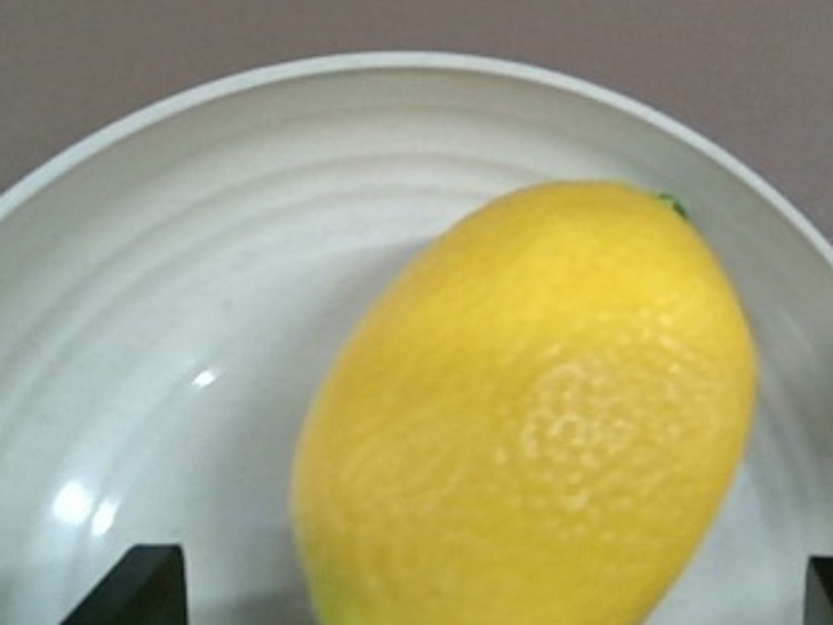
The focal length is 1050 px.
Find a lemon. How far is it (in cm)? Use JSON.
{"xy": [528, 428], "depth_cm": 13.3}
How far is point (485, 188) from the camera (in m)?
0.195
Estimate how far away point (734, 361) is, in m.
0.148
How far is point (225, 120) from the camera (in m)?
0.176
